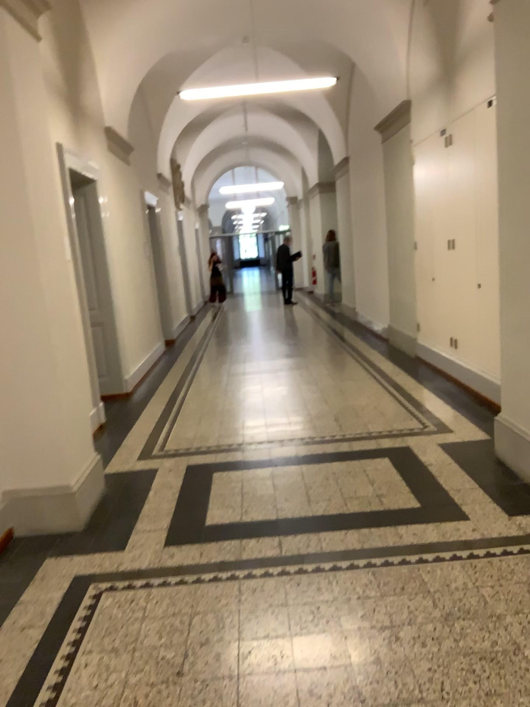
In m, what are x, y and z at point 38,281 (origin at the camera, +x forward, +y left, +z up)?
(3.26, 1.25, 0.38)

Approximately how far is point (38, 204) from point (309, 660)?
2.66 meters

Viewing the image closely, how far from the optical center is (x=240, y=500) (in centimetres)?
358

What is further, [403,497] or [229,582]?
[403,497]

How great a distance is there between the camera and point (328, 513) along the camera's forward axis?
330 centimetres

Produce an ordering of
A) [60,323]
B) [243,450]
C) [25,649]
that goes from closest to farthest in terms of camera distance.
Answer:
[25,649]
[60,323]
[243,450]

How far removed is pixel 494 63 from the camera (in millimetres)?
3645

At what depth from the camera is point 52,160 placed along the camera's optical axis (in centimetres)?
350

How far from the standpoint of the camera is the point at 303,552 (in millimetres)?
2893

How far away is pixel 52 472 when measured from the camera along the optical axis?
3.32 m

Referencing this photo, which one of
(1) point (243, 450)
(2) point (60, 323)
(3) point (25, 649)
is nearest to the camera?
(3) point (25, 649)

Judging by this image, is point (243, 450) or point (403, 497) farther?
point (243, 450)

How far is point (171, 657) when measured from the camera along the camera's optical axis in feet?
7.25

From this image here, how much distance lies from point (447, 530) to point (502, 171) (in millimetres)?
2042

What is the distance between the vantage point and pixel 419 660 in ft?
6.86

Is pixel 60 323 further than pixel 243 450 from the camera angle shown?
No

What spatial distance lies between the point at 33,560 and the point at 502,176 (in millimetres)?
3311

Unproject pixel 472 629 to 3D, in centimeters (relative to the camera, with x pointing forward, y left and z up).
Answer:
(223, -77, -105)

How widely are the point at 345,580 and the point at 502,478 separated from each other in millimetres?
1429

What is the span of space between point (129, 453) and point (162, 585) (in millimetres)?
1991

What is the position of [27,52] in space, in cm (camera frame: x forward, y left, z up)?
(330, 132, 166)

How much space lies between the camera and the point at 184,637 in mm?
2316

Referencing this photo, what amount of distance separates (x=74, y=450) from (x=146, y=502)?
59cm
